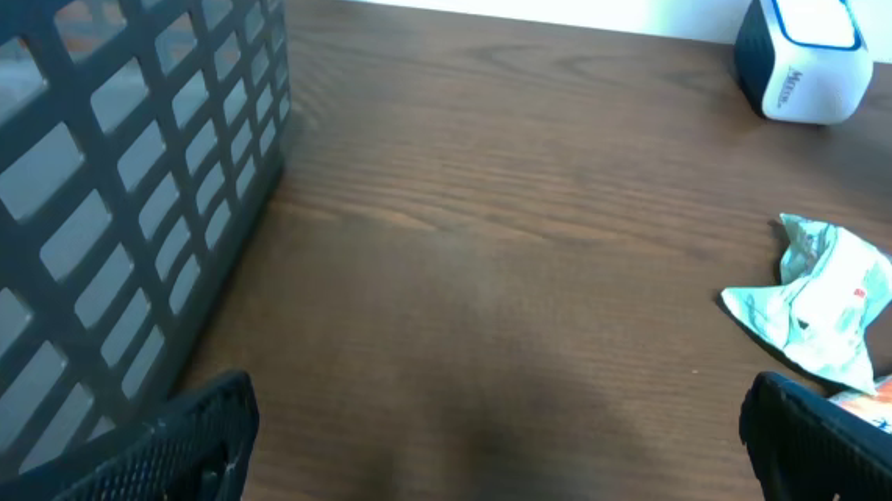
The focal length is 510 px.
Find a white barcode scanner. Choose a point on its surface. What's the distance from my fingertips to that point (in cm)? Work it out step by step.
Where the fingertips would meet: at (490, 400), depth: about 9.5 cm
White barcode scanner: at (805, 53), depth: about 41.6 cm
Ahead = object depth - fingertip depth = 41.6 - 9.5 = 32.1 cm
Right of the fingertips: about 25.8 cm
Down from the fingertips: about -17.3 cm
Total distance = sqrt(ahead^2 + right^2 + down^2) = sqrt(32.1^2 + 25.8^2 + (-17.3)^2) = 44.7 cm
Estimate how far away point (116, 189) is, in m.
0.17
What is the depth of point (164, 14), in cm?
18.3
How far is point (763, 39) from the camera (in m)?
0.45
